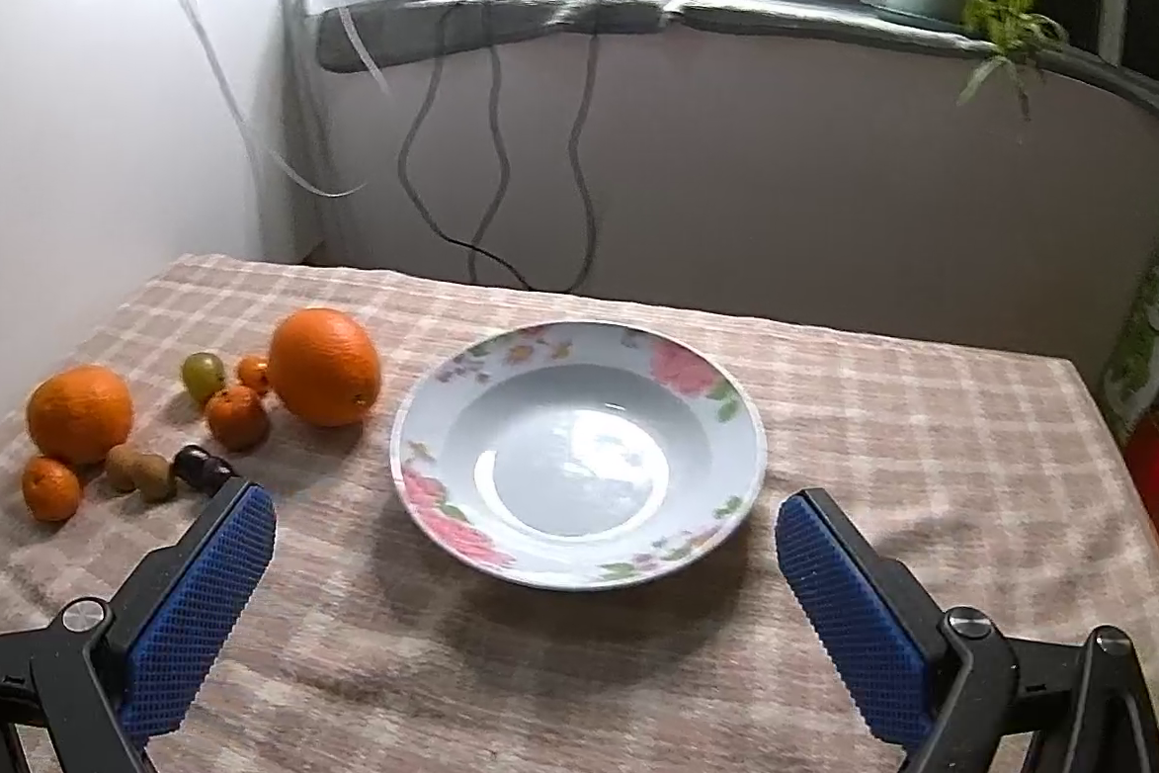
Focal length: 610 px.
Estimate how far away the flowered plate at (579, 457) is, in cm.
29.0
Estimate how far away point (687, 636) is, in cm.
22.4
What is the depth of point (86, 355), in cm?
41.5
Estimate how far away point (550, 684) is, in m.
0.211
